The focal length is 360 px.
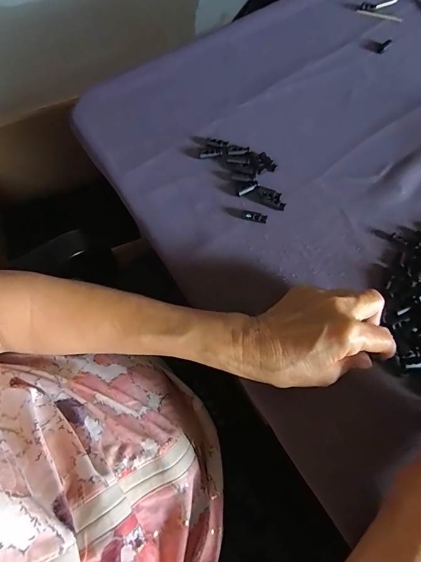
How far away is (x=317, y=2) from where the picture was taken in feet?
1.55

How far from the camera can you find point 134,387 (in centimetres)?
31.7

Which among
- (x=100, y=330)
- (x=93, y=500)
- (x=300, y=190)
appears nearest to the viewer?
(x=93, y=500)

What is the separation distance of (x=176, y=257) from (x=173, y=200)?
2.51 inches

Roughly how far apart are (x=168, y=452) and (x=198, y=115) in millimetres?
347

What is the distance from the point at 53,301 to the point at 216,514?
0.813 ft

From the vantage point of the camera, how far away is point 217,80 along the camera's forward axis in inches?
16.54

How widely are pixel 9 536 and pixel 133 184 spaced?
298 mm

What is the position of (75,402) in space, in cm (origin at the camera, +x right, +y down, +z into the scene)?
(-10.9, 9.7, 28.7)

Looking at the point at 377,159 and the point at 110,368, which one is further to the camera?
the point at 377,159

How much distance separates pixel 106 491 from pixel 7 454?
0.215 feet

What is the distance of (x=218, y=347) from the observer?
0.858ft

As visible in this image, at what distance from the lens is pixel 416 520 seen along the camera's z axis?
0.23 metres

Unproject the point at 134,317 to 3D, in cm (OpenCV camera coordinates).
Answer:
(-5.9, 2.8, 27.5)

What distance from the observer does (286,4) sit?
471mm

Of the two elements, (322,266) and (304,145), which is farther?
(304,145)

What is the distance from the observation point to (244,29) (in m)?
0.45

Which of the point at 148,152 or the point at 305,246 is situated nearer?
the point at 305,246

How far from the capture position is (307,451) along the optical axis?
320mm

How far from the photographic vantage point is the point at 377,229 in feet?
1.17

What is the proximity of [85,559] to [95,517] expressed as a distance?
0.072 feet

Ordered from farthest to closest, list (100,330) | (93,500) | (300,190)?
1. (300,190)
2. (100,330)
3. (93,500)

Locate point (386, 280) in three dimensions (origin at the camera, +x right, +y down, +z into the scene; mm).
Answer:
(164, -1, 333)
